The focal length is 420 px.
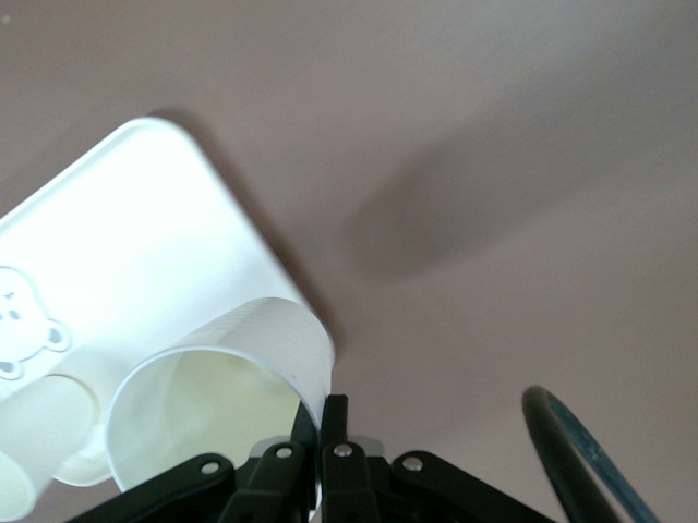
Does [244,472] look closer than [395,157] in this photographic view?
Yes

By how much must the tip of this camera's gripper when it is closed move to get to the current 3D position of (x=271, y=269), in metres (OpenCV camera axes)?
(-0.045, -0.055, 0.131)

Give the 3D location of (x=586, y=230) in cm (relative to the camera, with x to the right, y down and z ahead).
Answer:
(14.9, -2.1, 26.6)

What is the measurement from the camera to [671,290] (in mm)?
274

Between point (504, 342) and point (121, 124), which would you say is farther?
point (504, 342)

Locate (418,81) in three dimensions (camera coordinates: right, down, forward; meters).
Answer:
(0.039, -0.106, 0.245)

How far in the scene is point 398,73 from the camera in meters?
0.24

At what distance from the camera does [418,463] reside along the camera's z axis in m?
0.11

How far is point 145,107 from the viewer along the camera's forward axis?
0.27 meters

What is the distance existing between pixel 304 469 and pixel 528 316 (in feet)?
0.73

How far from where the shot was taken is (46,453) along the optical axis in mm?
299

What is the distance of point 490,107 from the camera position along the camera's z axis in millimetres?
246

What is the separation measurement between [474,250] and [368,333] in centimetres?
9.7

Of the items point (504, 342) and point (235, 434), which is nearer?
point (235, 434)

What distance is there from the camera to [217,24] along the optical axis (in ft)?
0.80

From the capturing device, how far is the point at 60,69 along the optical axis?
10.34 inches

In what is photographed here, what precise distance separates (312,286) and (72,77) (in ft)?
0.67

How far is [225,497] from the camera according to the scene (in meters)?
0.11

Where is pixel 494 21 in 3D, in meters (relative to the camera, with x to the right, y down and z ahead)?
(0.079, -0.133, 0.230)

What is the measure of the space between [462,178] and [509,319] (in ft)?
0.35

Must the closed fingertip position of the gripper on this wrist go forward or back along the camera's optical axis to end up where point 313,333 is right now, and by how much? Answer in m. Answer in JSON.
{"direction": "forward", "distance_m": 0.036}

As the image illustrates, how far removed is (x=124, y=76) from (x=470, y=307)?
0.886 feet

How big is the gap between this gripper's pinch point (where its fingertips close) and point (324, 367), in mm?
24

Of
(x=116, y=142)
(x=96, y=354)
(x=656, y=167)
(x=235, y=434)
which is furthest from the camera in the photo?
(x=96, y=354)

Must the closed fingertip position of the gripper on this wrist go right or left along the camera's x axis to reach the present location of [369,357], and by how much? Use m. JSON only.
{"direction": "right", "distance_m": 0.024}

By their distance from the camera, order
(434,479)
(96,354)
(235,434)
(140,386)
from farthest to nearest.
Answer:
1. (96,354)
2. (235,434)
3. (140,386)
4. (434,479)

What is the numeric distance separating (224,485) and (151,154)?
0.23m
